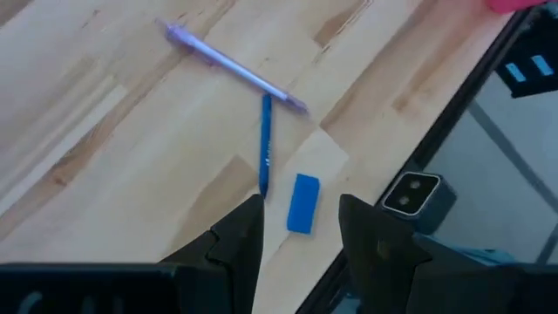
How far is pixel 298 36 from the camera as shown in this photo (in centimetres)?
25.5

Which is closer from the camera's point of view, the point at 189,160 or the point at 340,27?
the point at 189,160

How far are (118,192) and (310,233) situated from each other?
0.536 feet

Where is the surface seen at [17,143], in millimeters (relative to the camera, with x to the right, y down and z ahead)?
(-188, -12, 199)

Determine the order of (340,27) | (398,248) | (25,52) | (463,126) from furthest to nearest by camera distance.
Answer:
(463,126), (340,27), (25,52), (398,248)

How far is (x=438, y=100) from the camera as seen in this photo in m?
0.296

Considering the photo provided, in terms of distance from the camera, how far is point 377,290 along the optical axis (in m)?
0.076

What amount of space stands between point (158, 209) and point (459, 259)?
0.698 ft

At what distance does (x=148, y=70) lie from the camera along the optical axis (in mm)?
222

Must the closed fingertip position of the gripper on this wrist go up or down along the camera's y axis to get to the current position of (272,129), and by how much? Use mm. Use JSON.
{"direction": "up", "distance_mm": 45}

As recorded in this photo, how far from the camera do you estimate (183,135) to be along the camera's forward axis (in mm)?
229

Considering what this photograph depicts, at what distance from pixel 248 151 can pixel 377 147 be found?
126 millimetres

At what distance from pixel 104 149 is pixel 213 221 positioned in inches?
3.96

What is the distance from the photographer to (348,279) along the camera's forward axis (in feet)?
0.870

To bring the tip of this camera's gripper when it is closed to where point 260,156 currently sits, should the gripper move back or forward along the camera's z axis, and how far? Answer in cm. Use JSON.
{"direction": "forward", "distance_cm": 13.5}

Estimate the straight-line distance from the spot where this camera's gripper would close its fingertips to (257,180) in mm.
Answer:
138

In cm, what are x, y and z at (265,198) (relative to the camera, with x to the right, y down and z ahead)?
(-1.4, 3.4, 24.6)

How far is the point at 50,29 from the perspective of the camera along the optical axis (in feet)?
0.670

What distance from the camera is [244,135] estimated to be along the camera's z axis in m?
0.242

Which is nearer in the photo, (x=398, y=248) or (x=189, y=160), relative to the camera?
(x=398, y=248)

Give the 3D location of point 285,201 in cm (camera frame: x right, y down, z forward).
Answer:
(0.4, 3.7, 25.1)

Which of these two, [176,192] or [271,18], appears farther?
[271,18]

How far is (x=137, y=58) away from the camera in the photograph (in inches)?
8.65

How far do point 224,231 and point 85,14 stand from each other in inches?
9.04

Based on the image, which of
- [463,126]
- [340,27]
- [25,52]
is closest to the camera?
[25,52]

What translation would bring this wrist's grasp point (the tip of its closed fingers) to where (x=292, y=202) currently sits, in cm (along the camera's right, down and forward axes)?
(0.0, 1.9, 14.1)

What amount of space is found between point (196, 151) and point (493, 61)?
34.0 centimetres
